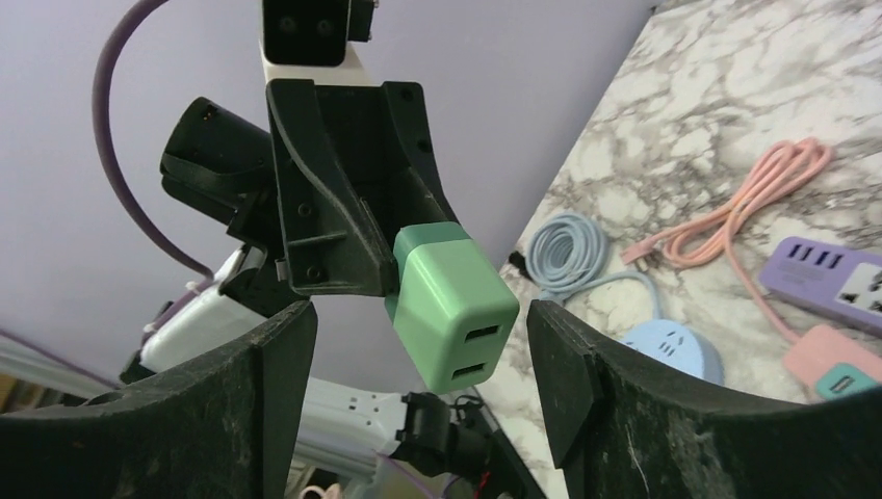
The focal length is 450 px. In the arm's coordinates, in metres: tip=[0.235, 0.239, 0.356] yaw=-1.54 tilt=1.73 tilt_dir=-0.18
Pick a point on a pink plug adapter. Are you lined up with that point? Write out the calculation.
Pink plug adapter: at (812, 363)
Spot straight below the gripper: (423, 308)
Offset right in the picture ≈ 0.039 m
Offset up in the picture ≈ 0.105 m (as if seen from straight overhead; perspective puts the point's pixel below the landing spot)
Picture right, in the arm's axes = (cos(yaw), sin(yaw)) = (cos(-1.54), sin(-1.54)) = (0.031, -1.000)
Picture up, in the arm's axes = (-sin(yaw), cos(yaw)) = (1.000, 0.031)
Move = offset right * picture right + offset up * picture up = 0.039 * (0.031, -1.000) + 0.105 * (1.000, 0.031) = (0.106, -0.036) m
New position = tip + move = (0.235, 0.239) + (0.106, -0.036) = (0.341, 0.203) m
Distance to move = sqrt(0.106^2 + (-0.036)^2) = 0.112 m
Lined up (within 0.02 m)? 0.112 >= 0.02, so no
